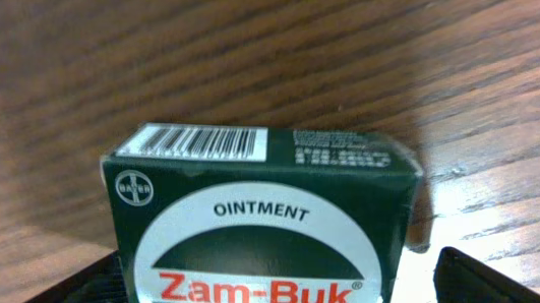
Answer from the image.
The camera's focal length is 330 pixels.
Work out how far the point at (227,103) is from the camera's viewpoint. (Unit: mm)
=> 86 millimetres.
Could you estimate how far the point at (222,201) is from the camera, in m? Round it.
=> 0.06 metres.
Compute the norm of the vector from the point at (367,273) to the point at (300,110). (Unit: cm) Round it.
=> 4 centimetres.
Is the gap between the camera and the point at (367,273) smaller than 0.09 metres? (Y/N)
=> Y.
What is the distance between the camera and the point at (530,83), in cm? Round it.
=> 8 centimetres.
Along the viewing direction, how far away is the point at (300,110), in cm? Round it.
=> 9 centimetres.
